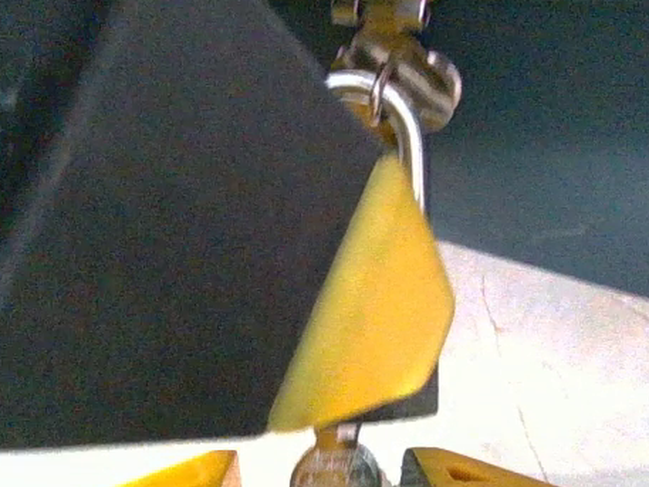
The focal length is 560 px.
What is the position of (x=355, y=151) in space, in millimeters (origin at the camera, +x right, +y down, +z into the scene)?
(3, -10, 61)

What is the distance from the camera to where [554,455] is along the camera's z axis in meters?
0.136

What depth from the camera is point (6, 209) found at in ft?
0.167

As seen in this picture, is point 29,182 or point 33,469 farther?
point 33,469

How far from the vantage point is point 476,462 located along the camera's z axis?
82 mm

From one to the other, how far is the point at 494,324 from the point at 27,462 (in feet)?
0.520

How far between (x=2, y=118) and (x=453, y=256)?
132mm

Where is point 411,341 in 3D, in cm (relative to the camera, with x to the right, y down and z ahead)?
(1.2, 1.4, 7.7)

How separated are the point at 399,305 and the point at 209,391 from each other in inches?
1.05

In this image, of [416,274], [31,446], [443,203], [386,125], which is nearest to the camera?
[31,446]

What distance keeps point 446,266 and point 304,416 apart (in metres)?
0.110

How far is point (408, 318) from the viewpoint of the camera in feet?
0.242

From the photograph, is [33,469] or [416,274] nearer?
[416,274]

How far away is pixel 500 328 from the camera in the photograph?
15.2 cm

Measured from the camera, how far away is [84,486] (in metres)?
0.172

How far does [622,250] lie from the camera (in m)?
0.149

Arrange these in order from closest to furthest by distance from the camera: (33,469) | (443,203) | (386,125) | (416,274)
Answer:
(416,274) < (386,125) < (443,203) < (33,469)

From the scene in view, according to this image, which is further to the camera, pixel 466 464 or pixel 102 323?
pixel 466 464

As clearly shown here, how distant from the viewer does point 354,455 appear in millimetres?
98

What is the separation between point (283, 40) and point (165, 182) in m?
0.019

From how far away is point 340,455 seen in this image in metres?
0.096

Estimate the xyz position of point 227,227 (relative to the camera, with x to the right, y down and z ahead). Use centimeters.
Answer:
(-1.0, -0.2, 5.6)

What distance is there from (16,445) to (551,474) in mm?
125
